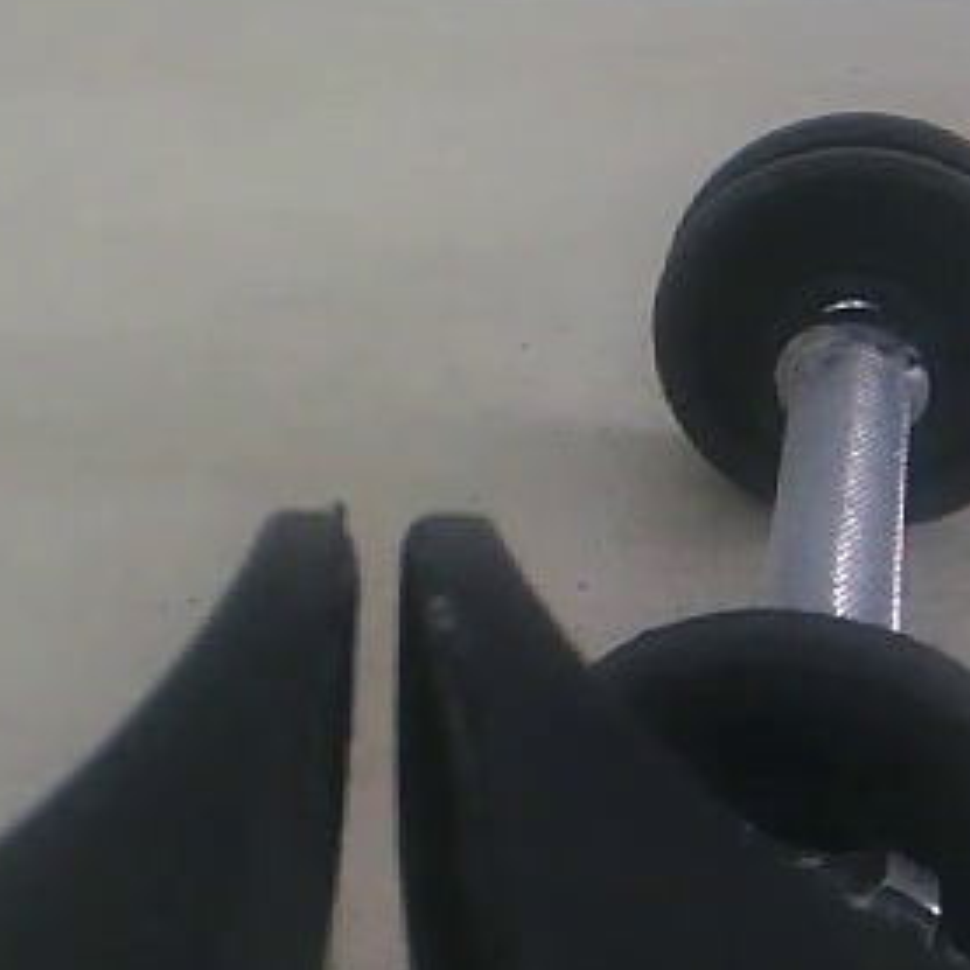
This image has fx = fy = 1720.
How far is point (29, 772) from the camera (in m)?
0.338
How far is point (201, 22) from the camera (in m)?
0.635
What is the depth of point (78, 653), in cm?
36.5
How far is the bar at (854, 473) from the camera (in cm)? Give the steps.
Real span ≈ 2.5 cm
Endpoints: (779, 471), (905, 475)
Span in the image = √((905 - 779)² + (475 - 471)²) = 126 px
Distance from the camera = focal length × real span / span in the image = 1720 × 2.5 / 126 = 34.1 cm
